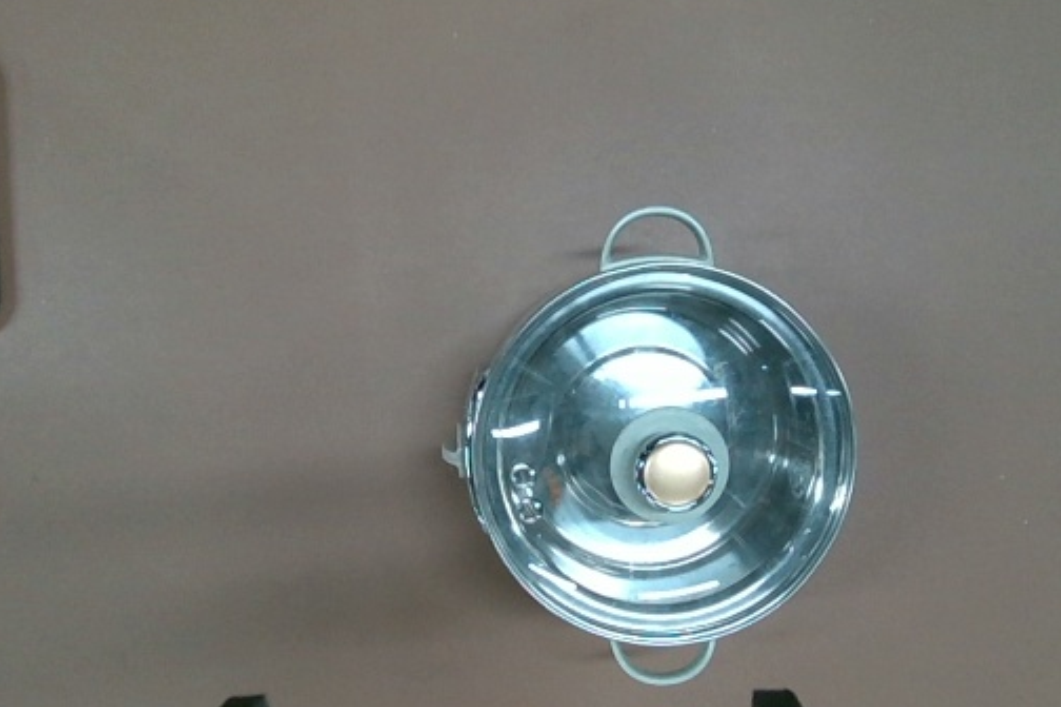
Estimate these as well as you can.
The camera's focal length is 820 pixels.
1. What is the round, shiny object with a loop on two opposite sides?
It is a metal cooking pot with a glass lid.
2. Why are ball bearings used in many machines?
They reduce friction between moving parts so that they can turn smoothly.
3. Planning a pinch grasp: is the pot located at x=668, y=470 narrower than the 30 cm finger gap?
yes
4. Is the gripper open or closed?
The gripper looks open, with its two dark tips far apart at the bottom edge.
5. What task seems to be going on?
Possibly reaching for cookware
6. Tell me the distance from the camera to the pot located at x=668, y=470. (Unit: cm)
Close to 46.7 cm.
